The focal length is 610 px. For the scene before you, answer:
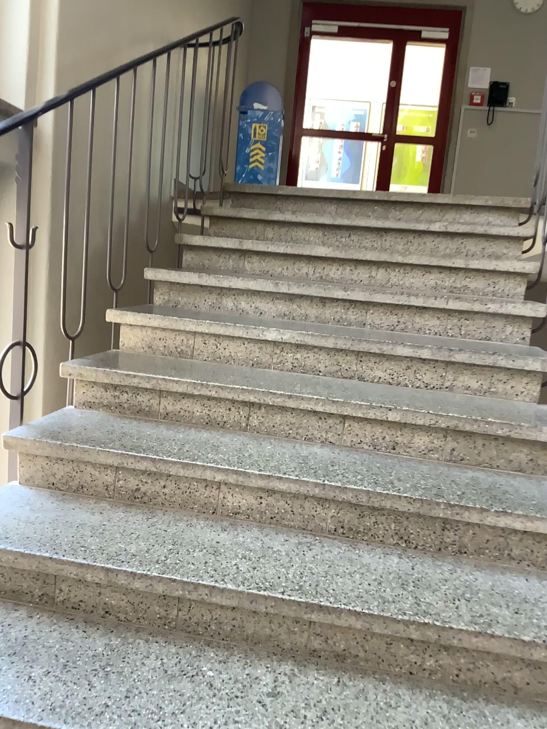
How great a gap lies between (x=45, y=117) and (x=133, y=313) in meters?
0.76

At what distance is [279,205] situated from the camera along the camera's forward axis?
10.5ft

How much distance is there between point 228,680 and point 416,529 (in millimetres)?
617

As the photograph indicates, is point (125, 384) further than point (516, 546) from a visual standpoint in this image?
Yes

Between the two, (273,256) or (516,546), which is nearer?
(516,546)

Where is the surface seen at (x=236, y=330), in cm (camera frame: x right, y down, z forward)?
(-13, -10, 228)

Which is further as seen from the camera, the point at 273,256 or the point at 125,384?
the point at 273,256

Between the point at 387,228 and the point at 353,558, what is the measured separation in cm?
193

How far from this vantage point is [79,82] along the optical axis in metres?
2.53

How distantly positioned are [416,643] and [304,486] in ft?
1.54

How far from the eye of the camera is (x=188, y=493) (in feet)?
5.58

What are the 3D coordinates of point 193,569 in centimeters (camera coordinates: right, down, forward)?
(-18, 49, 141)

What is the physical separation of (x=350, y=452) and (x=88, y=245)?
1.24 metres

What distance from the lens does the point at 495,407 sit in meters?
1.88

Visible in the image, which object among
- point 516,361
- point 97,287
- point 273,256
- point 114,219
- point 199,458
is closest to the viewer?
point 199,458

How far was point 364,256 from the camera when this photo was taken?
2.70 metres

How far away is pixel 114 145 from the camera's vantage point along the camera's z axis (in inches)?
106

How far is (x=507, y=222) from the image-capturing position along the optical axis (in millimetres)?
2994

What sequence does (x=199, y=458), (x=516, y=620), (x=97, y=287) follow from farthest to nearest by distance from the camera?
(x=97, y=287)
(x=199, y=458)
(x=516, y=620)

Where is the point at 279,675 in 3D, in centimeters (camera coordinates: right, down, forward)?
(1, 69, 132)

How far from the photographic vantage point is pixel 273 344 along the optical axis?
2240mm

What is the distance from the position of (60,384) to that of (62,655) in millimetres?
967

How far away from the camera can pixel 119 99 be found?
279 cm
